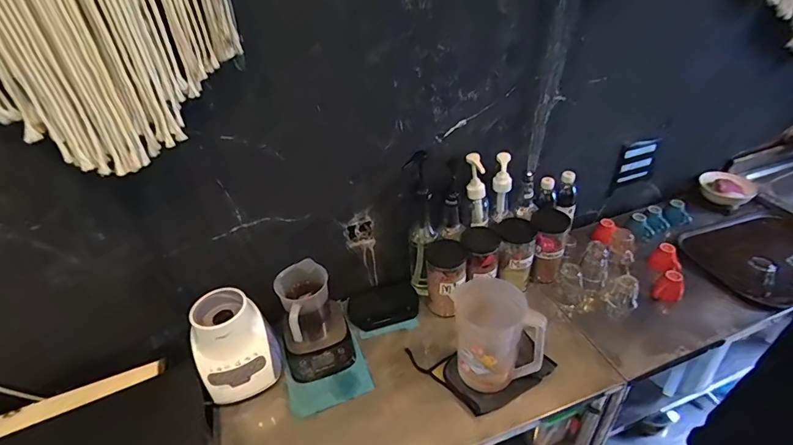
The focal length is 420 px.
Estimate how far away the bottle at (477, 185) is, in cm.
101.4
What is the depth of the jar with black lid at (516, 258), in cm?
107.6
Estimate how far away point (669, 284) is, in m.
1.04
